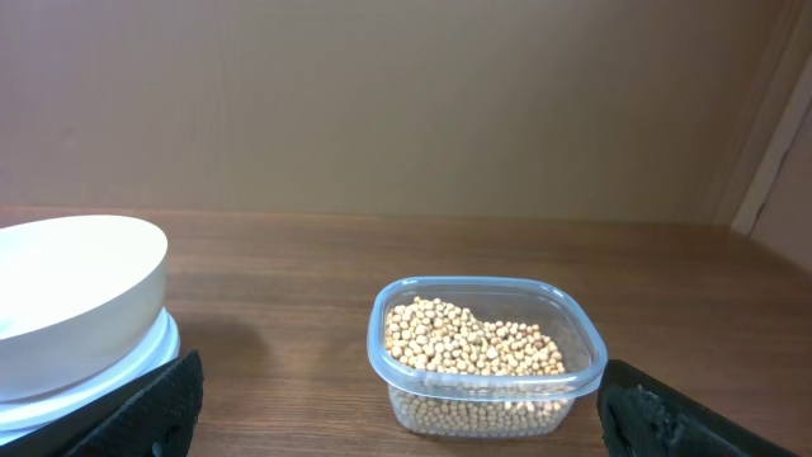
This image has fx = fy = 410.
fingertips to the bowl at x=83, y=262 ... 38.1 cm
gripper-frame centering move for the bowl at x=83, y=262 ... 28.0 cm left and 10.3 cm down
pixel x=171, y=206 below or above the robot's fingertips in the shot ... above
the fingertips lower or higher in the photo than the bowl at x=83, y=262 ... lower
